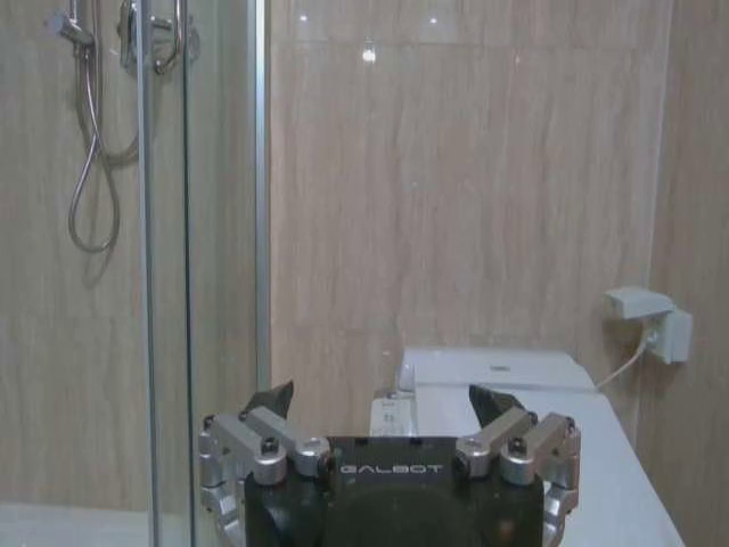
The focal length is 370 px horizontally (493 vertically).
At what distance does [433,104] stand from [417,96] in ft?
0.141

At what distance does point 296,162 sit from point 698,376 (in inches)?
39.40

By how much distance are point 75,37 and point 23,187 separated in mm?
341

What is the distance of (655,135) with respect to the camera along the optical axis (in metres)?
0.890

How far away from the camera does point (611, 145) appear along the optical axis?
90.2 centimetres

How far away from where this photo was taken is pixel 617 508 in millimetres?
530

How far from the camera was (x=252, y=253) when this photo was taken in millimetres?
887

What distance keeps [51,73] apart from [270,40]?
0.573 metres

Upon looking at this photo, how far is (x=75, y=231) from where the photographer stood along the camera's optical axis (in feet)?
3.158

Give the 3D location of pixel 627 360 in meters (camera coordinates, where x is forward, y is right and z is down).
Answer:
(0.898, 0.642, 0.149)

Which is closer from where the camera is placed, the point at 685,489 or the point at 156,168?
the point at 156,168

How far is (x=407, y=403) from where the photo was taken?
2.204 feet

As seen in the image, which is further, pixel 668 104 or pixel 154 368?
pixel 668 104

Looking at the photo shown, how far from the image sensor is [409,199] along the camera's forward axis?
929mm

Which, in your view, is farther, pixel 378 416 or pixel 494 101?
pixel 494 101

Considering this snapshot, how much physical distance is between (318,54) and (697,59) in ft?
2.980

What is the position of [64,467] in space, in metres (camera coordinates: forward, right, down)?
(0.993, -0.818, 0.381)

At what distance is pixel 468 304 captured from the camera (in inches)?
36.25

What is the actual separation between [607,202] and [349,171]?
647 millimetres

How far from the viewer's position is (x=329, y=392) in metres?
0.930

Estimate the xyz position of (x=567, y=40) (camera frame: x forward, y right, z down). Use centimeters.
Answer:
(90.2, 49.8, -44.5)
